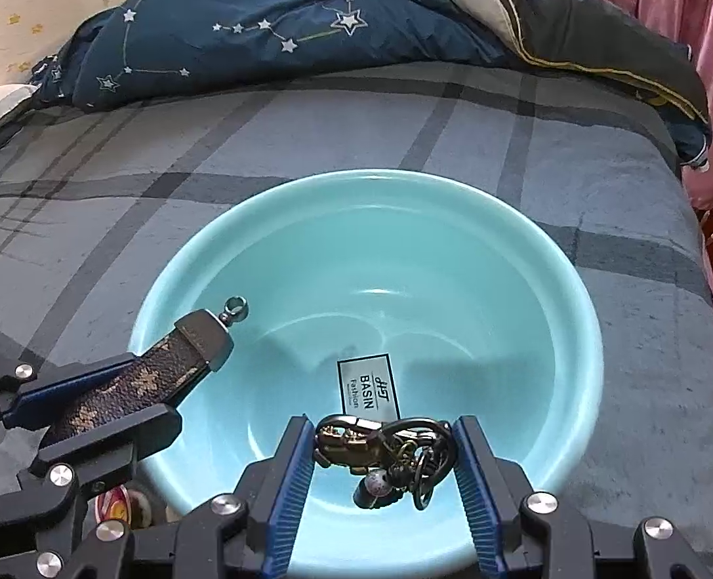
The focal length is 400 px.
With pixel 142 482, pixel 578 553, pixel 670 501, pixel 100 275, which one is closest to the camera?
pixel 578 553

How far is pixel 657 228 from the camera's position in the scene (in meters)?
0.345

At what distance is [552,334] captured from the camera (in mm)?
218

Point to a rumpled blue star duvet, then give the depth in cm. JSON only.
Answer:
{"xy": [274, 13], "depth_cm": 55.5}

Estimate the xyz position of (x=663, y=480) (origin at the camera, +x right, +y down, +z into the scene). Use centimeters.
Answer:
(21.0, 12.8, 19.3)

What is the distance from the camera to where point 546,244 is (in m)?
0.236

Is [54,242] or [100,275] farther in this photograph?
[54,242]

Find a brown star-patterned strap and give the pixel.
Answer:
(162, 366)

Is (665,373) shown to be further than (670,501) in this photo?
Yes

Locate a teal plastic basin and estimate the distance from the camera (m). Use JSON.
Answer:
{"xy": [529, 241], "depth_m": 0.245}

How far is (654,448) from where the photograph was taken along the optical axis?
211 millimetres

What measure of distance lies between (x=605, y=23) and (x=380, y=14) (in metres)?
0.376

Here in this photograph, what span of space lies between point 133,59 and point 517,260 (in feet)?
2.425

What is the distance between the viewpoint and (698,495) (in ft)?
0.580

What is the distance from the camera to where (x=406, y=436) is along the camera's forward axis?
4.58 inches

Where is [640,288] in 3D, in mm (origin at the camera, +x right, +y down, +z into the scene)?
(259, -7, 304)

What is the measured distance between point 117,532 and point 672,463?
313 millimetres

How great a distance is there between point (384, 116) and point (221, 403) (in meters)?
0.437

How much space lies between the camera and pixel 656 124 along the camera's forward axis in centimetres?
49.0

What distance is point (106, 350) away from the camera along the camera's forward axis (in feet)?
1.063

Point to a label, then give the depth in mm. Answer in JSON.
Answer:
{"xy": [366, 389], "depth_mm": 279}
